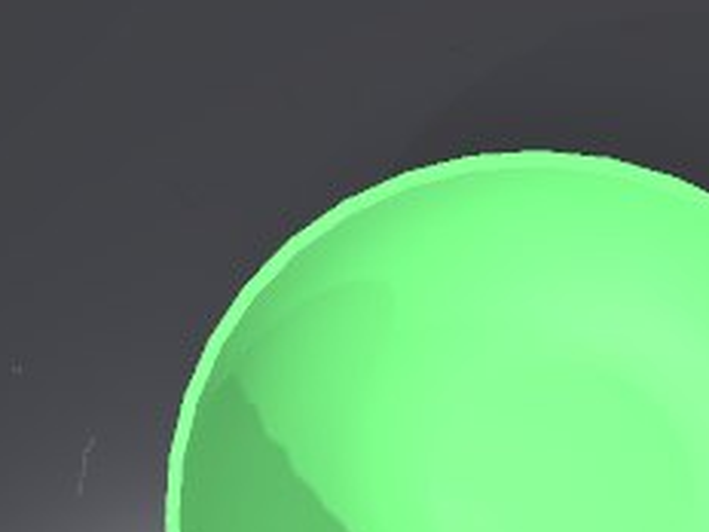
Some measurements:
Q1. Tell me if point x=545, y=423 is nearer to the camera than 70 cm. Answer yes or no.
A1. yes

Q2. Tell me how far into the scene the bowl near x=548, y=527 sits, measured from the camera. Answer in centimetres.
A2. 31.6 cm

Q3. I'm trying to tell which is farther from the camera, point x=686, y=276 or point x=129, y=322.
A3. point x=129, y=322

